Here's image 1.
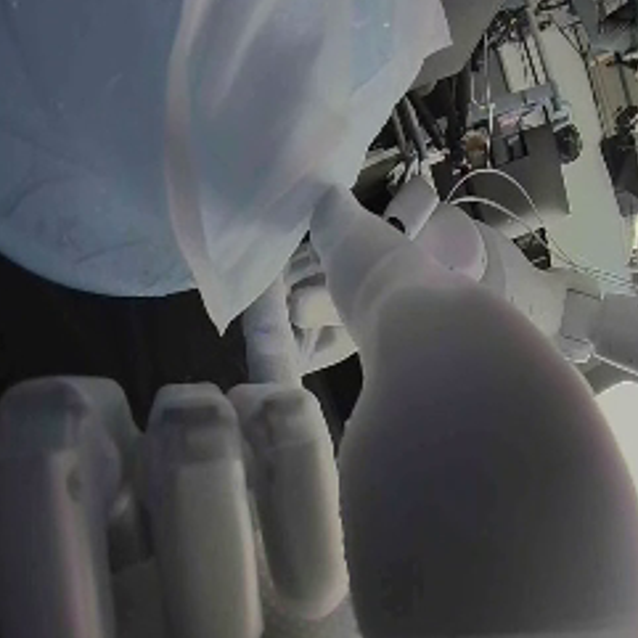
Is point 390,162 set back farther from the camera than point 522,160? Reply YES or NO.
YES
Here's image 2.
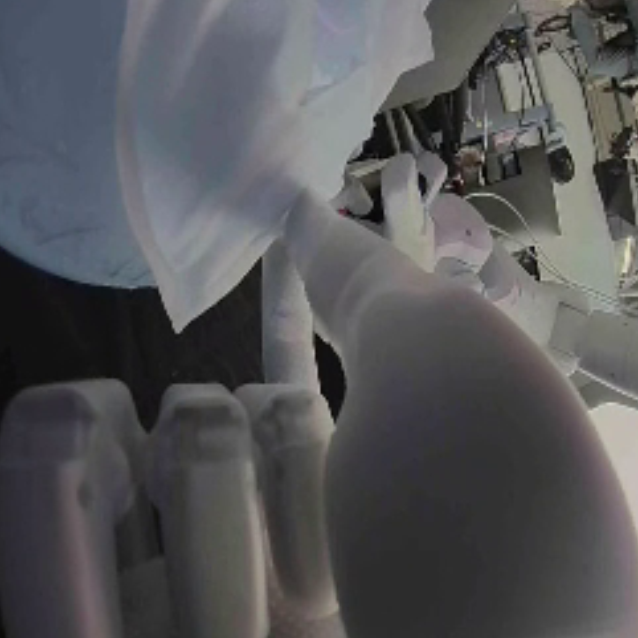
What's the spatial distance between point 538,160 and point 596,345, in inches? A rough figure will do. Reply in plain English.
Around 45 in, point to point.
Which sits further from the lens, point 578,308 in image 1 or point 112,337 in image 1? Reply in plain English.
It would be point 112,337 in image 1.
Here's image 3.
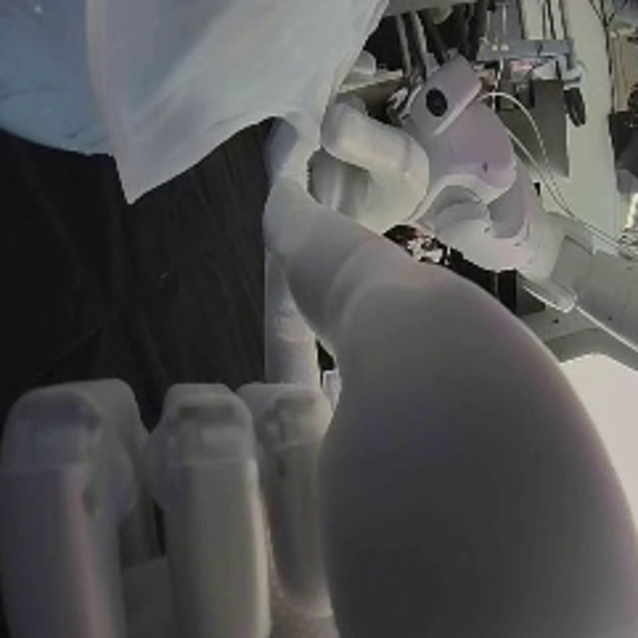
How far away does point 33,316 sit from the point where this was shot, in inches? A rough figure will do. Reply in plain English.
22 in, roughly.
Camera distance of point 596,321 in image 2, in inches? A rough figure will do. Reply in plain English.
Close to 16 in.
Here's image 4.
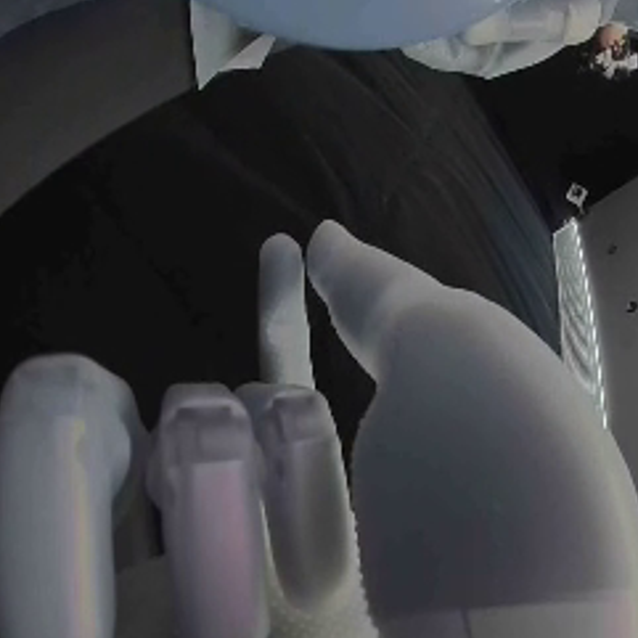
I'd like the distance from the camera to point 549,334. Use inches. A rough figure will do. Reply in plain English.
It's 67 in away.
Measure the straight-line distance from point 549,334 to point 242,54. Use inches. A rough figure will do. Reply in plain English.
I get 76 in.
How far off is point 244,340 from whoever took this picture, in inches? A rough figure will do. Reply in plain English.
It's about 25 in away.
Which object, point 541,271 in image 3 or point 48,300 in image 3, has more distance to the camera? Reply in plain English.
Point 48,300 in image 3 is farther.
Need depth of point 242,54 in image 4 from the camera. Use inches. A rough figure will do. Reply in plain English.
15 in from the camera.
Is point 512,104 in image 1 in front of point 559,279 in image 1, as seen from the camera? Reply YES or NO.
NO
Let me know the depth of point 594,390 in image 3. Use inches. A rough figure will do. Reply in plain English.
That's 77 in.
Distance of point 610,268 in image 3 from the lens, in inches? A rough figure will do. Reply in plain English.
That's 15 in.
